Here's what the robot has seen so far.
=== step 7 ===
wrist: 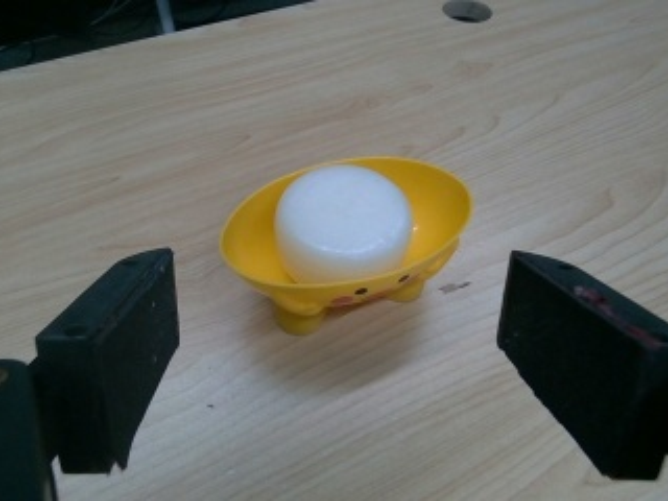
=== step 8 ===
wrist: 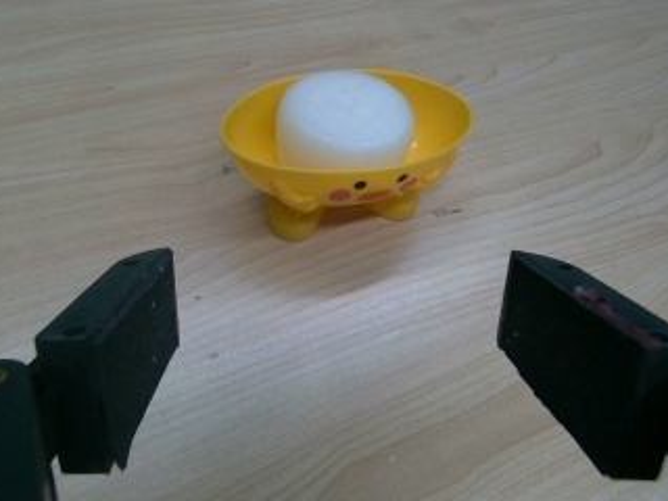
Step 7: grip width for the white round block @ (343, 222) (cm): 6.3
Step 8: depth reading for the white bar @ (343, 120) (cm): 20.4
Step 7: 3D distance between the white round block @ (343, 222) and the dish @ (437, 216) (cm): 6.3
